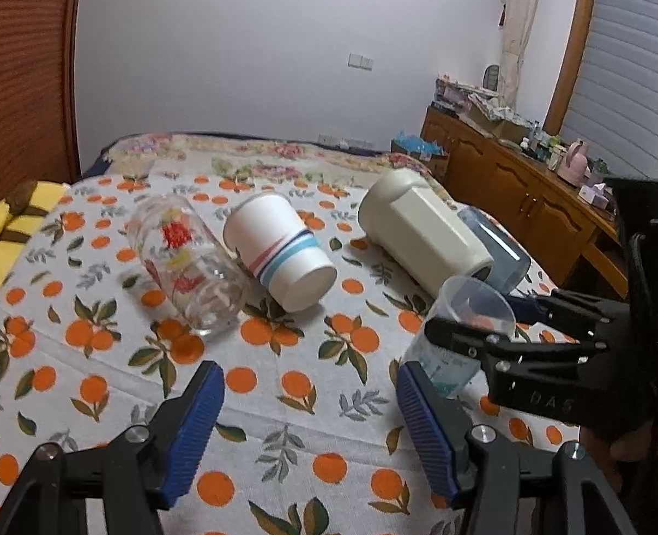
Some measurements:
Of the spot at pixel (270, 123) and the spot at pixel (125, 325), the lower depth value goes to the spot at pixel (125, 325).
The estimated depth of the spot at pixel (330, 301) from the camera is 0.290 m.
The camera is separated from the spot at pixel (437, 23) by 1.811 m.
The depth at the spot at pixel (474, 467) is 0.067 m.
The depth at the spot at pixel (211, 273) is 0.217 m.
